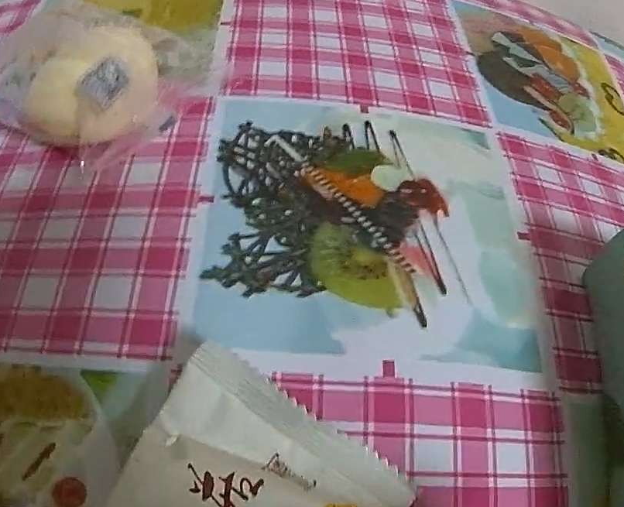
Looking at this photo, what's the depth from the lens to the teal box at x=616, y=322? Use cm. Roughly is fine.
around 13 centimetres

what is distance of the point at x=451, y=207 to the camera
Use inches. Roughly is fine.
around 7 inches

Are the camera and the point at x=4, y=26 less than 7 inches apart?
no

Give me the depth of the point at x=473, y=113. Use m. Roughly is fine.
around 0.21 metres

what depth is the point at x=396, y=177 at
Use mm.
around 175 millimetres

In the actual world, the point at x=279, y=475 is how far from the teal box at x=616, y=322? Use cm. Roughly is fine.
around 12 centimetres

